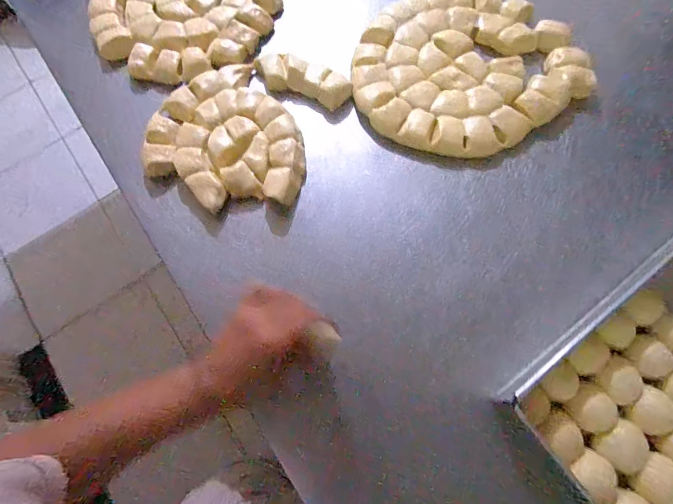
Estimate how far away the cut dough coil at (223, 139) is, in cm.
48.0
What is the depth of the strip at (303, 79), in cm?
50.4
